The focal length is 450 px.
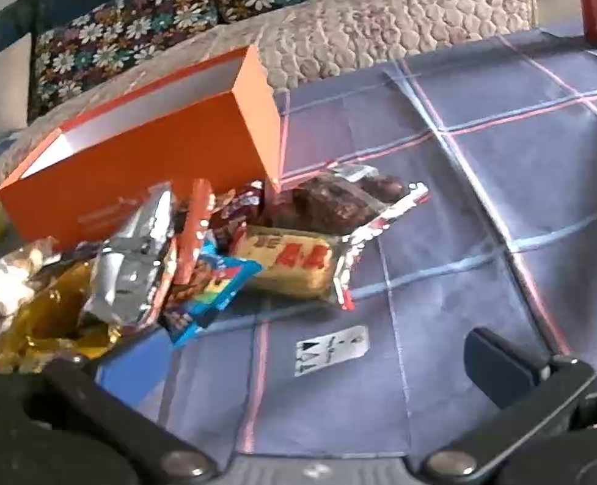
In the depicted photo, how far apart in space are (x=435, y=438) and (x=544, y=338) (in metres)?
0.077

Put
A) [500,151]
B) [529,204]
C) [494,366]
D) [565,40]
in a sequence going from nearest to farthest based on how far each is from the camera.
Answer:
[494,366] → [529,204] → [500,151] → [565,40]

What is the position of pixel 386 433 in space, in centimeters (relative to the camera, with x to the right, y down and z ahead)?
(4.1, 9.1, 20.1)

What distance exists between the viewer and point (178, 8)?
1317 millimetres

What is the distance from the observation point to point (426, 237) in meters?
0.295

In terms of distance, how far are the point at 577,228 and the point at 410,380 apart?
5.72 inches

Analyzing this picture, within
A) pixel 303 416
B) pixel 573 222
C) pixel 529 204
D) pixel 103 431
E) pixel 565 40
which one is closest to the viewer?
pixel 103 431

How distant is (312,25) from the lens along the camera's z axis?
942 mm

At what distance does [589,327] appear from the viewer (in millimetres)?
197

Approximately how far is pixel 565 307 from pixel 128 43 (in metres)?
1.497

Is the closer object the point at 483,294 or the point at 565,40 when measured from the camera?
the point at 483,294

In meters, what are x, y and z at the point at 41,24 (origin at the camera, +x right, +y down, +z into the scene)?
(-1.014, -0.828, 1.423)

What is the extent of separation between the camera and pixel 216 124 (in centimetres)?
36.1

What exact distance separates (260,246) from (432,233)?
0.117m

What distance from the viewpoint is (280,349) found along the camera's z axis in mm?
265

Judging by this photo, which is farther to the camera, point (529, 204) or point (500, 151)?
point (500, 151)

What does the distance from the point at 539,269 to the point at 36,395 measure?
251 mm

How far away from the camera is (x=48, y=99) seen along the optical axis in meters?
1.380

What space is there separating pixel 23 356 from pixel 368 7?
959 mm

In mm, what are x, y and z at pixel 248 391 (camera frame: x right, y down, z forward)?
(-29, 84, 248)

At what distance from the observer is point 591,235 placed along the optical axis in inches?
9.45

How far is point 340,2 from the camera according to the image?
1059 millimetres

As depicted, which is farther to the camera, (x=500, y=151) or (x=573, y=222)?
(x=500, y=151)
